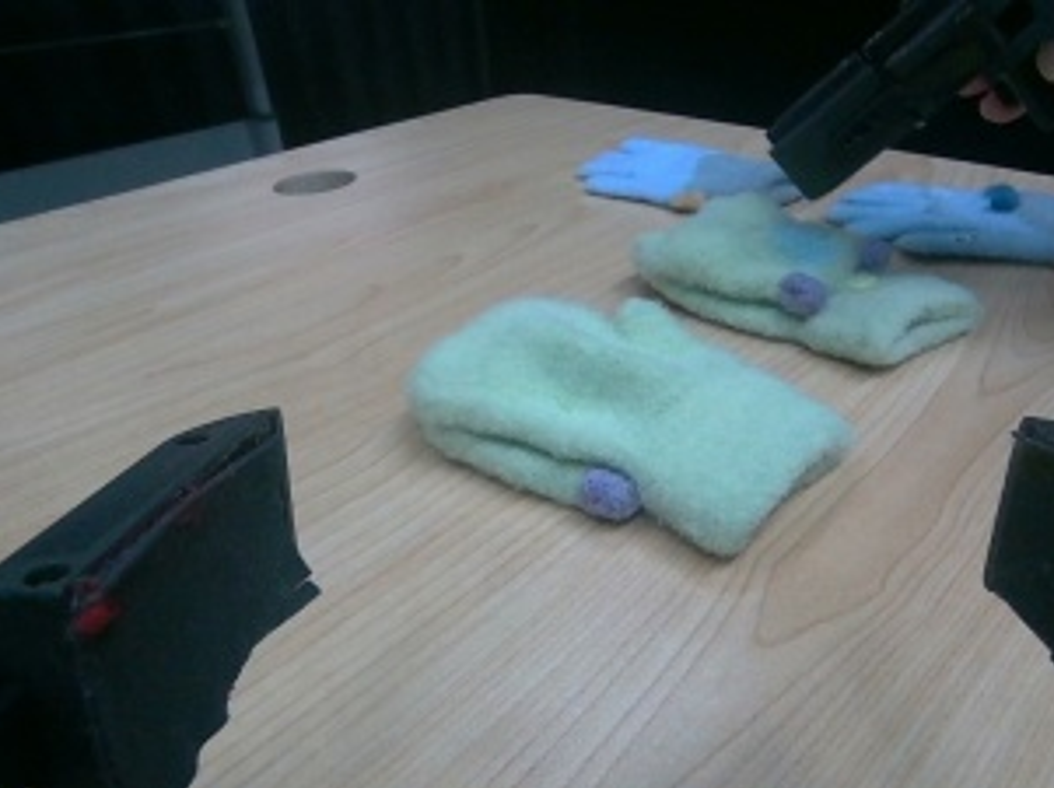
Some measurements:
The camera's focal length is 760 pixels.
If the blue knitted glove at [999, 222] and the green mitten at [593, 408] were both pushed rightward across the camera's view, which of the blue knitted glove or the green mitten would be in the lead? the blue knitted glove
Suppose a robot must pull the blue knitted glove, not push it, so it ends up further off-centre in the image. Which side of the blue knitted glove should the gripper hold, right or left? right
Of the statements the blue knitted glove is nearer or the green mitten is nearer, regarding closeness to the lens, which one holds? the green mitten is nearer
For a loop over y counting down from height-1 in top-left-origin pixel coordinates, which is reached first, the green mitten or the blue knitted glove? the green mitten
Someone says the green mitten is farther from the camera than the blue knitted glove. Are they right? no
